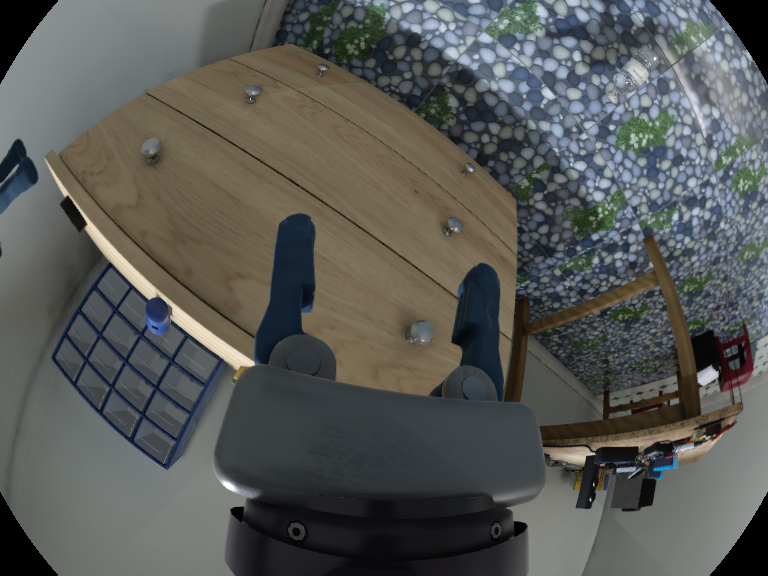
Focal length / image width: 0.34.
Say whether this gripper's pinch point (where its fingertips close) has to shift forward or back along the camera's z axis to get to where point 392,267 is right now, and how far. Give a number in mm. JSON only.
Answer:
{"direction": "forward", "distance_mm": 249}

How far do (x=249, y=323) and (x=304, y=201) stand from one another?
18.4cm

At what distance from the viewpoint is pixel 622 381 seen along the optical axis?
131.0cm

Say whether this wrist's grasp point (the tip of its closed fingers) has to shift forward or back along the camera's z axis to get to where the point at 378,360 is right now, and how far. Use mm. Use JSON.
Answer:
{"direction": "forward", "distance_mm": 186}

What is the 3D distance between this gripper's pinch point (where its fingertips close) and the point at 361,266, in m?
0.227

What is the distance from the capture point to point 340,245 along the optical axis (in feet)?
1.122

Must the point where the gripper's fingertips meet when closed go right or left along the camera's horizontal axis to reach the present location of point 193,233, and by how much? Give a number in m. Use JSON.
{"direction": "left", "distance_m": 0.228}

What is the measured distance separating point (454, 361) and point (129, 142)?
24.13 inches

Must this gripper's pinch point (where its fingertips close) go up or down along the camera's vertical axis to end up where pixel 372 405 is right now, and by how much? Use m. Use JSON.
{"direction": "down", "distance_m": 0.037}

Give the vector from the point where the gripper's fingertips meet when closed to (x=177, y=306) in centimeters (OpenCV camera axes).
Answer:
(-21.1, 3.4, 8.3)

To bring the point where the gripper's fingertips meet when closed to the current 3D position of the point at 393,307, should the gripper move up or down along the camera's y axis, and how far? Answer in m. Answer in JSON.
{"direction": "down", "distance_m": 0.041}

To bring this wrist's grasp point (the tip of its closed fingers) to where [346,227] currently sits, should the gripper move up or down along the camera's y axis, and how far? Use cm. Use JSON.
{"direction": "up", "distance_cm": 6.9}

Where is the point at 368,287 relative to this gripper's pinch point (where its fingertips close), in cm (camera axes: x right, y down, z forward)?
(-2.4, 1.5, 21.7)

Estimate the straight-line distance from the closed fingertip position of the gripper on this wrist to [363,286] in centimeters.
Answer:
21.7

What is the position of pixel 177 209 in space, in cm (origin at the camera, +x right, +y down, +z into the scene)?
(-25.5, -9.7, 24.3)

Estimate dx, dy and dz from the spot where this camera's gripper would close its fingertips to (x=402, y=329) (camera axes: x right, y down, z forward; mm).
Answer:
(20, 70, 219)

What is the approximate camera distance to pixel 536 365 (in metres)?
1.284

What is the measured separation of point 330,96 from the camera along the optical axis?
0.473 meters

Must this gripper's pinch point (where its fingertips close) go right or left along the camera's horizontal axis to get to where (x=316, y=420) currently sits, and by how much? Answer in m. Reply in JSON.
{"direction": "left", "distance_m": 0.016}

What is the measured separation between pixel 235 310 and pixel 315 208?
0.581 feet
